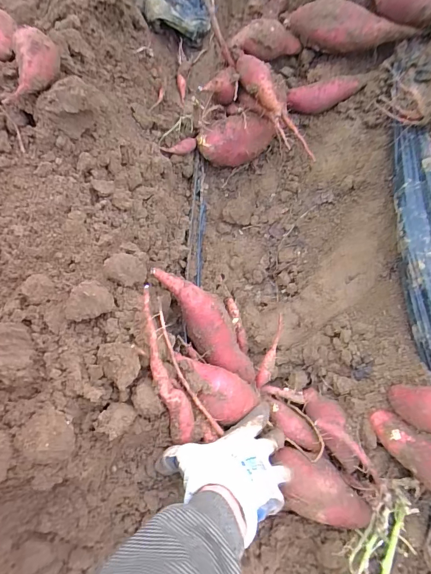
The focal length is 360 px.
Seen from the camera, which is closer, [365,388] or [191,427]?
[191,427]

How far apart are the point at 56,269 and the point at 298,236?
41.1 centimetres

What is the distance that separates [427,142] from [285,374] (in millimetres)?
418

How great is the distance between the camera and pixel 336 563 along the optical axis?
1.455ft

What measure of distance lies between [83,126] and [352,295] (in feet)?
1.530

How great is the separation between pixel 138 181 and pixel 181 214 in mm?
83

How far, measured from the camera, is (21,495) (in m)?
0.364

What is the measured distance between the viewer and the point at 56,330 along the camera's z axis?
40.1cm

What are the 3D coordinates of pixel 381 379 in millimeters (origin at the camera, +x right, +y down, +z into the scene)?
(222, 123, 480)

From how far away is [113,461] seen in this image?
1.335 feet

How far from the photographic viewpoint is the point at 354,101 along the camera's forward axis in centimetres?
67.0

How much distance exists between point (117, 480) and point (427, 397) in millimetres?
364

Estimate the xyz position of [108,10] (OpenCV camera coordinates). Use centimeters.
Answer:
(-16.6, -43.1, 55.9)

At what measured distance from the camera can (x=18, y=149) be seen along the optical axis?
18.44 inches

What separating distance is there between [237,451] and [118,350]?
16.6 centimetres

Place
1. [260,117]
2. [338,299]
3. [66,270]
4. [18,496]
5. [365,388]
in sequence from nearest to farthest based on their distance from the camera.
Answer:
[18,496] < [66,270] < [365,388] < [338,299] < [260,117]

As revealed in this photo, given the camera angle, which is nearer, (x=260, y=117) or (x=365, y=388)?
(x=365, y=388)

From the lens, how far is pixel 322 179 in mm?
663

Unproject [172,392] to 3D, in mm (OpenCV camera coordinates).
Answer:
(-48, 117, 398)

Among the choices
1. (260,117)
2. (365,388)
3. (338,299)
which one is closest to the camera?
(365,388)

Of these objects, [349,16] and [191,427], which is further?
[349,16]

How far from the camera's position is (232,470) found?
36.8 centimetres

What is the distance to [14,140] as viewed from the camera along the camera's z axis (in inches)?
18.40
